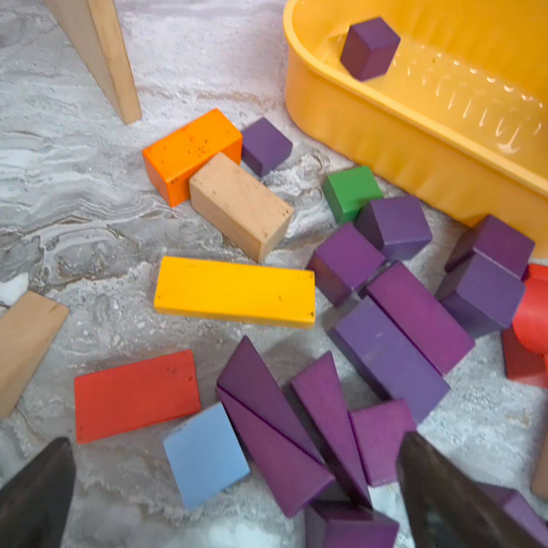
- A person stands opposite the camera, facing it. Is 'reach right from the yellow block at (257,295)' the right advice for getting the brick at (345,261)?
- No.
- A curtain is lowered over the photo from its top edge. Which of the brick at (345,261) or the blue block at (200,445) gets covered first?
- The brick.
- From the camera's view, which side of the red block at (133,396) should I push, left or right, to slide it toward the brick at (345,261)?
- Left.
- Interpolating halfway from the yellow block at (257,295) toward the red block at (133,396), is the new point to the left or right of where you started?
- Left.
